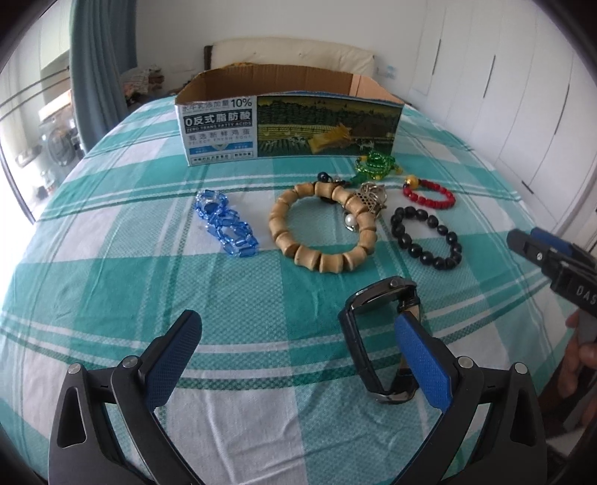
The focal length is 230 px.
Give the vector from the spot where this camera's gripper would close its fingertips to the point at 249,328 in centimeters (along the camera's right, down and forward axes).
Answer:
(-2.8, 1.4, 0.0)

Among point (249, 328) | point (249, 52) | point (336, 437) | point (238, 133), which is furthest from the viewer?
point (249, 52)

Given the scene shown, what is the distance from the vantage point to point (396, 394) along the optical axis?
0.303 ft

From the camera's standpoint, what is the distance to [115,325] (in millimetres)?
117

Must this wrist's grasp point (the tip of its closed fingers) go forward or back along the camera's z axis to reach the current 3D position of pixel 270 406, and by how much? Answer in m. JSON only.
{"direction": "back", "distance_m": 0.029}

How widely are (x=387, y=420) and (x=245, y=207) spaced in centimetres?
19.5

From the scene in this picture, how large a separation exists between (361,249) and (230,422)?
0.137m

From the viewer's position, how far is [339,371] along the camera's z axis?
117mm

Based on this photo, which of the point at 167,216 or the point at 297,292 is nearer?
the point at 297,292

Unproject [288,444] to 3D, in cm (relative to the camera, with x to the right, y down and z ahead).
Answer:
(-0.4, 10.2, 8.7)

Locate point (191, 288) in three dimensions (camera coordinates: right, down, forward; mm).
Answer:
(-71, 28, 144)

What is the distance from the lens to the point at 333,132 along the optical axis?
248 mm

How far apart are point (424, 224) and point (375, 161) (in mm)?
104

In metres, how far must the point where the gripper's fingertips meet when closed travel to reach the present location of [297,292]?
0.020

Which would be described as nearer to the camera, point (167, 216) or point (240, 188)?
point (167, 216)

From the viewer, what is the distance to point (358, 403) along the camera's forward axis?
0.104 meters

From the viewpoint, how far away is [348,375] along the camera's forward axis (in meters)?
0.115

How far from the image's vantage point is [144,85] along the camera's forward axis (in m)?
1.359

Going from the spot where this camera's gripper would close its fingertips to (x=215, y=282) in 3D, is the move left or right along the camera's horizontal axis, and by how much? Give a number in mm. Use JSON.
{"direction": "left", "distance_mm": 55}

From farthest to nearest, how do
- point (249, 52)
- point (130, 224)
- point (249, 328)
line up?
point (249, 52) → point (130, 224) → point (249, 328)

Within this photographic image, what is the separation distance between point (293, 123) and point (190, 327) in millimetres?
227

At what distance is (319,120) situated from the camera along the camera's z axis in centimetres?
23.3

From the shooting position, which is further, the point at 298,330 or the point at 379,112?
the point at 379,112

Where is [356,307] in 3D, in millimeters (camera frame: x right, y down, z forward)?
(31, 31, 113)

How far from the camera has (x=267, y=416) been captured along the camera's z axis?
9.7cm

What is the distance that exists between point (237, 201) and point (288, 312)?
117mm

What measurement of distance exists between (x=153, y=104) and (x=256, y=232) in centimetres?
66.4
